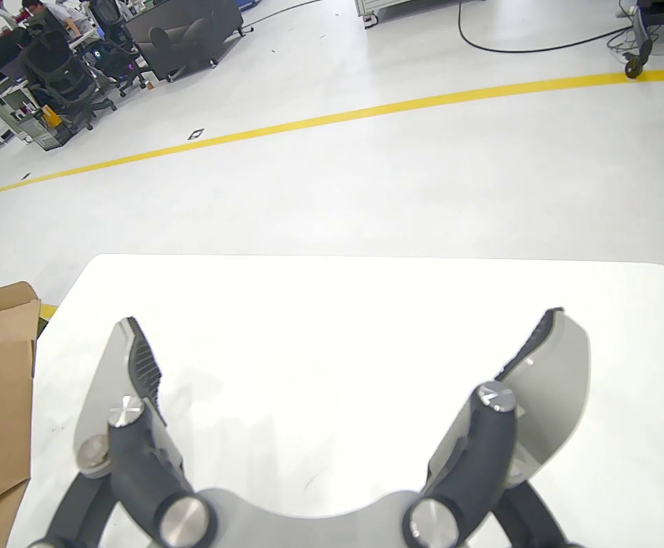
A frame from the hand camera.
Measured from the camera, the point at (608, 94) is 5 feet away.
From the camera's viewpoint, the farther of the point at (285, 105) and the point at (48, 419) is the point at (285, 105).
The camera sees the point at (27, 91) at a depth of 10 feet.
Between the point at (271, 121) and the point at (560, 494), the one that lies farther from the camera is the point at (271, 121).
